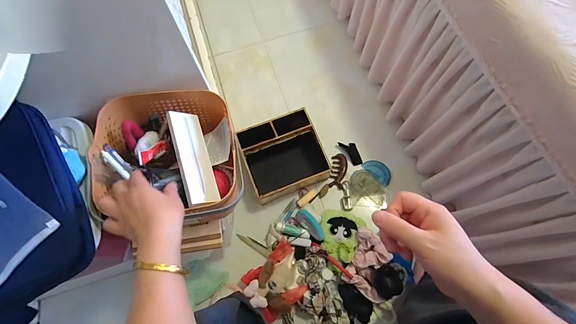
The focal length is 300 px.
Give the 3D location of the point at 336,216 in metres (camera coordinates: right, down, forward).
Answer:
(0.128, 0.144, 0.769)

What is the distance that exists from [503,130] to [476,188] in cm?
17.8

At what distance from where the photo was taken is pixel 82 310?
2.814 ft

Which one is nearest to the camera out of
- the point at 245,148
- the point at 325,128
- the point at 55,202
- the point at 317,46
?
the point at 55,202

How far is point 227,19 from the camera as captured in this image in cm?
111.9

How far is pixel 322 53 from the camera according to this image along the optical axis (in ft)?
3.452

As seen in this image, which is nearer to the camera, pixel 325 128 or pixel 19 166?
pixel 19 166

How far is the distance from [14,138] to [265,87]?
66.7 centimetres

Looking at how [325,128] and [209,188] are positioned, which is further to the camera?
[325,128]

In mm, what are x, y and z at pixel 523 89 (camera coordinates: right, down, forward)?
(391, -120, 492)

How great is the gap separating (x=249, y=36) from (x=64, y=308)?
102.4cm

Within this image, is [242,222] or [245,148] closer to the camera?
[245,148]

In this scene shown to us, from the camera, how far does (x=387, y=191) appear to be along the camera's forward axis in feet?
2.770

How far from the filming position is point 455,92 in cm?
65.4

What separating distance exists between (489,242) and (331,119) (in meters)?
0.537

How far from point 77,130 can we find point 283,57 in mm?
699

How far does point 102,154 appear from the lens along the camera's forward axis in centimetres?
52.0

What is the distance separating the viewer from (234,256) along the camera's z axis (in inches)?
32.02

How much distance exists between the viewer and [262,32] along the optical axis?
42.73 inches

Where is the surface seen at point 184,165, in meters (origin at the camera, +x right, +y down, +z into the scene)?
(-0.182, 0.007, 0.529)

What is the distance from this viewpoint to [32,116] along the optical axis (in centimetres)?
45.1

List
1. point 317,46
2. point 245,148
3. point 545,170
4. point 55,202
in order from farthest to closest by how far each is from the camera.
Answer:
point 317,46 → point 245,148 → point 545,170 → point 55,202

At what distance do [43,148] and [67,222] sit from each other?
11.5 centimetres
